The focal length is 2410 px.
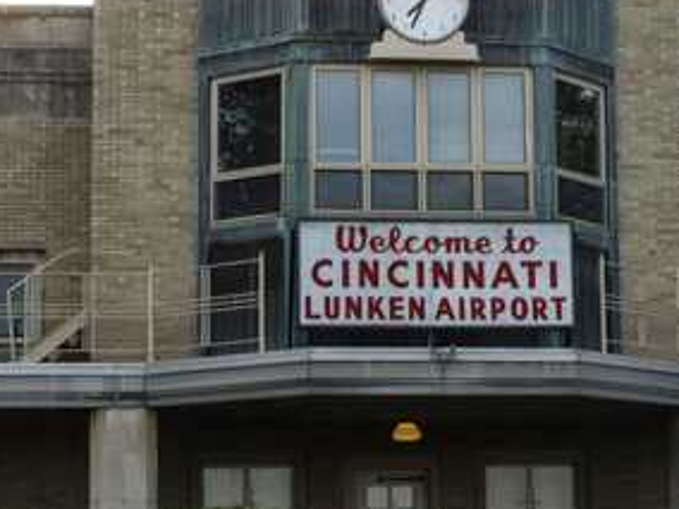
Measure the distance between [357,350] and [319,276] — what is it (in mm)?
961

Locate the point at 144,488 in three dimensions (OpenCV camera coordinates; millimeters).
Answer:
(-2212, 2661, 27547)

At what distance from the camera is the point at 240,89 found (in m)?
28.9

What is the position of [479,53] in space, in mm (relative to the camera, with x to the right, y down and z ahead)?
(1645, -2363, 28318)

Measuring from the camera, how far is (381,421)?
30.4 m

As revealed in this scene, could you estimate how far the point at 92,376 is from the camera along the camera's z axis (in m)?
27.7

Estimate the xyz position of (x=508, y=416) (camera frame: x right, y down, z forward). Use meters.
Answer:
(2.09, 2.01, 29.84)

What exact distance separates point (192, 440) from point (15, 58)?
539 cm

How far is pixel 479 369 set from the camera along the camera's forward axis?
26.5 m

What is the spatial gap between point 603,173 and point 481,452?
4.03 m

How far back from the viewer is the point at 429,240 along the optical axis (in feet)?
88.0

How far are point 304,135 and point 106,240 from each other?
2885 mm

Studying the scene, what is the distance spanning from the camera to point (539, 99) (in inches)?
1116

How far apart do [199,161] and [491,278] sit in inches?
170

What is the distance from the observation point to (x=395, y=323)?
26.8 metres

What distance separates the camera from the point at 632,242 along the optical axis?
29629 mm

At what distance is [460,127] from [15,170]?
6105mm

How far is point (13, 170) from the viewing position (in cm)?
3077
